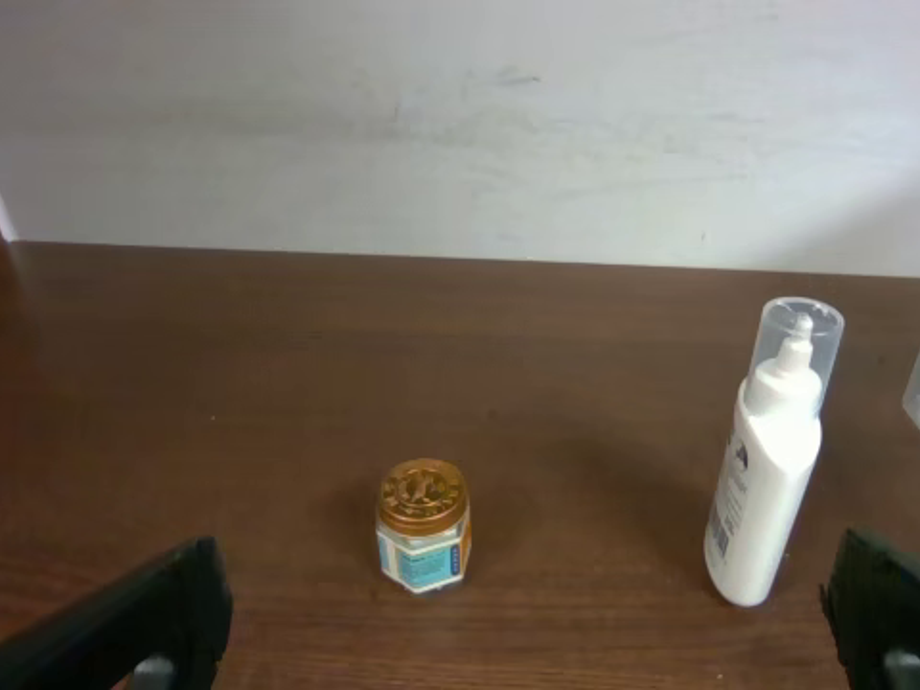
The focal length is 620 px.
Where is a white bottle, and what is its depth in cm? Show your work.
Pixel: (777, 432)
Opposite edges: (729, 441), (813, 461)
Size in pixels = √((813 - 729)² + (461 - 441)²) = 86 px
Real size ≈ 3.3 cm
Distance from the camera = focal length · real size / size in pixels = 620 · 3.3 / 86 = 23.8 cm
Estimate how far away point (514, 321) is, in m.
0.52
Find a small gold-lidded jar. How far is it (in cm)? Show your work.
Pixel: (424, 533)
Opposite edges: (419, 461), (427, 591)
Size in pixels = √((427 - 419)² + (591 - 461)²) = 130 px
Real size ≈ 5.9 cm
Distance from the camera = focal length · real size / size in pixels = 620 · 5.9 / 130 = 28.1 cm
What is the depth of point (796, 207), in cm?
60.3
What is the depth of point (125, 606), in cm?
7.3
